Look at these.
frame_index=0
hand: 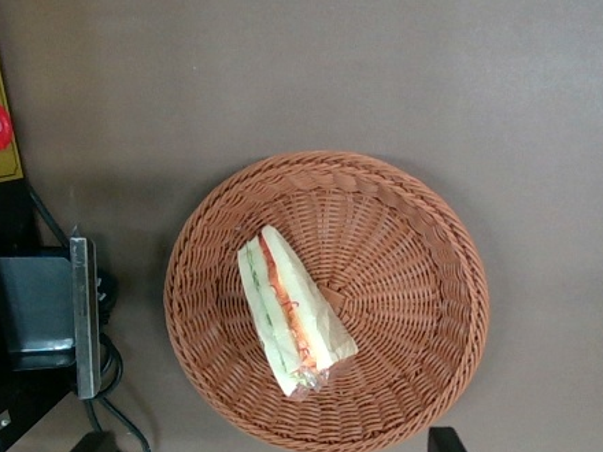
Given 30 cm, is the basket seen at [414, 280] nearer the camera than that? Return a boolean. False
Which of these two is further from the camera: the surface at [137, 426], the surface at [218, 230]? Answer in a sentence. It would be the surface at [137, 426].
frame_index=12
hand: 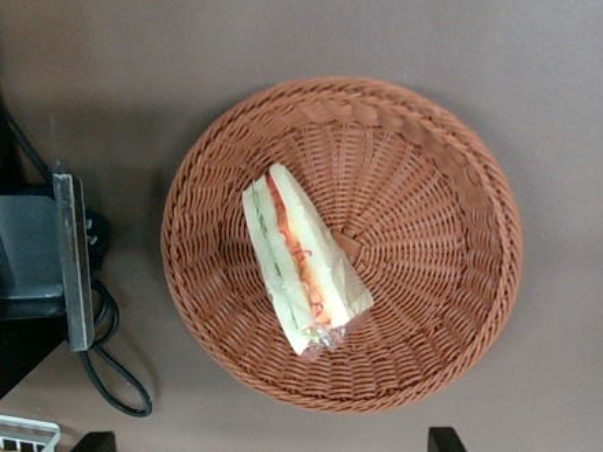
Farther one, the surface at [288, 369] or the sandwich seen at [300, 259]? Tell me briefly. Looks like the surface at [288, 369].
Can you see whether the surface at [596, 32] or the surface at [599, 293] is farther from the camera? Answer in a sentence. I think the surface at [599, 293].
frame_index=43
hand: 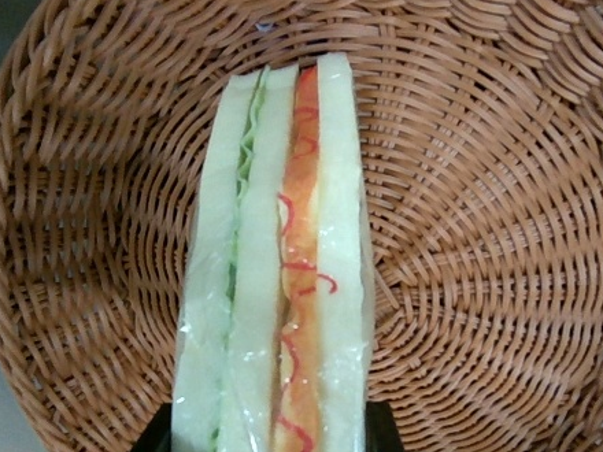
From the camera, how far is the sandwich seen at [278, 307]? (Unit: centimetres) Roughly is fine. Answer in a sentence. The sandwich seen at [278, 307] sits about 14 cm away.
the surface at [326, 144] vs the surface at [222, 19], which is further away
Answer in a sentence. The farther one is the surface at [222, 19].
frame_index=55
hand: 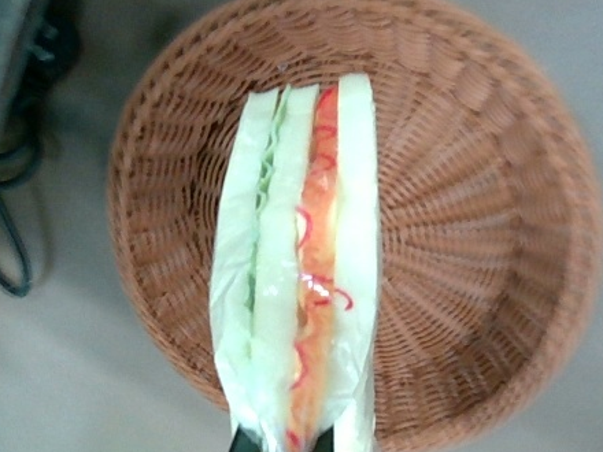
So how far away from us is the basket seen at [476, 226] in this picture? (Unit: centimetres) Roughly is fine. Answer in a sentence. The depth is 32 cm.
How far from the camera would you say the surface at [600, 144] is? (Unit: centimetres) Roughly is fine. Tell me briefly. Maybe 30 cm.
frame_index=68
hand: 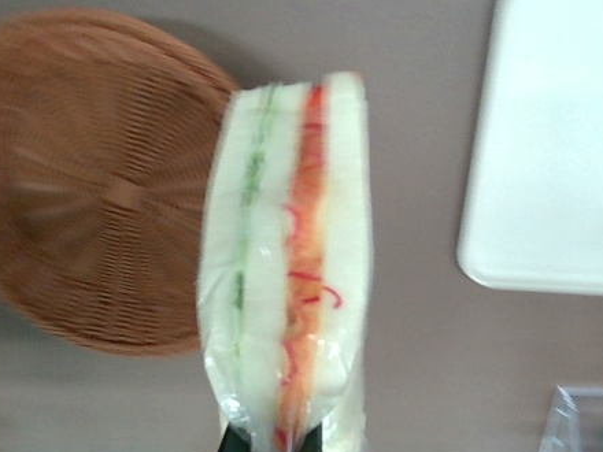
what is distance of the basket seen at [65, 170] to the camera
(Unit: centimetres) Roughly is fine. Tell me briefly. Close to 48 cm.
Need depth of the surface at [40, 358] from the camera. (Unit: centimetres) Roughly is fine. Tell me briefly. Close to 59 cm.
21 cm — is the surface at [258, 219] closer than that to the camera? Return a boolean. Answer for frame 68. True
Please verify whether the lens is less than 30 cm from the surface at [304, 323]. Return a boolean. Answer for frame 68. True
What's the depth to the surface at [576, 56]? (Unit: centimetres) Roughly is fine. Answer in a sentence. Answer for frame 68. The surface at [576, 56] sits about 41 cm away.
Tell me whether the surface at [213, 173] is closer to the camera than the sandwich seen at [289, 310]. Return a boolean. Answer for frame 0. False
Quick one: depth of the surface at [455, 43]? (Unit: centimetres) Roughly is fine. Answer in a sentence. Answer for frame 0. I'd say 46 cm.
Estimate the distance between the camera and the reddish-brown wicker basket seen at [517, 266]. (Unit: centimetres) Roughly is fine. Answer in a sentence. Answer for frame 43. It's roughly 20 cm from the lens.
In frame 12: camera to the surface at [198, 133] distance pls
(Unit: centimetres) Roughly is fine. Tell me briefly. About 47 cm.
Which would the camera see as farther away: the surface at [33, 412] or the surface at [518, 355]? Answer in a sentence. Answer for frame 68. The farther one is the surface at [33, 412].
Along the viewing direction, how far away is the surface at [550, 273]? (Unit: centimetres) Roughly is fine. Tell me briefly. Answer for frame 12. Approximately 46 cm.
